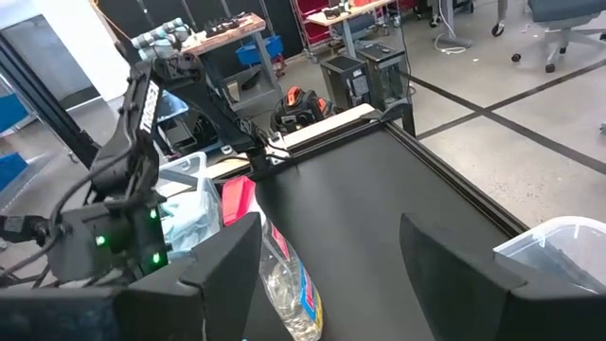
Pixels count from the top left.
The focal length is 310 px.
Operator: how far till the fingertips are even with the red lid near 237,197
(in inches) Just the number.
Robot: 7.7
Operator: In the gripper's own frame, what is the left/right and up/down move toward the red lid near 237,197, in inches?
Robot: left 3.2, down 3.2
